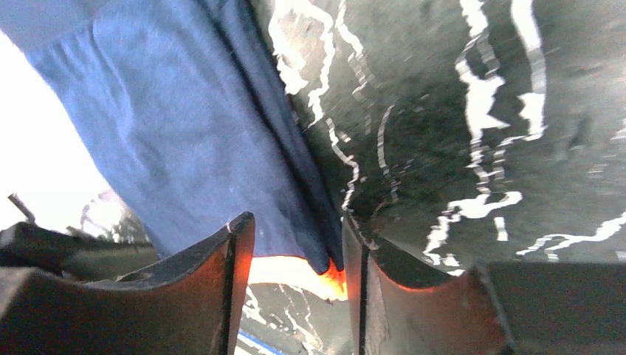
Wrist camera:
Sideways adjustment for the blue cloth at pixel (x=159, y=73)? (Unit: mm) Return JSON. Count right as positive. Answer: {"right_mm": -58}
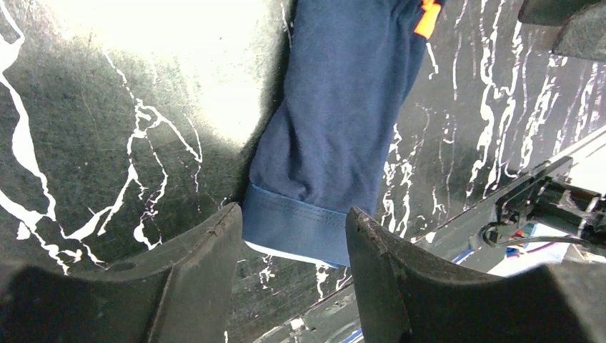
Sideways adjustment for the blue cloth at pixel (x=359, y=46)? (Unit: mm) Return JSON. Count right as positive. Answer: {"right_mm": 38}
